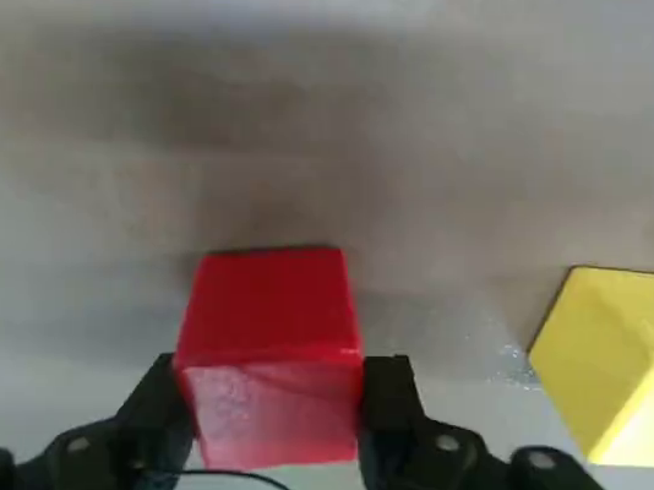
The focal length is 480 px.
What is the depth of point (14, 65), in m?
0.131
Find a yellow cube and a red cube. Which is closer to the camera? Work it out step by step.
Yellow cube: pixel (621, 360), depth ≈ 14.6 cm
Red cube: pixel (272, 330), depth ≈ 12.3 cm
Depths: 12.3 < 14.6
Closer: red cube
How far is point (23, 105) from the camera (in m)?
0.137
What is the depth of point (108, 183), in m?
0.150
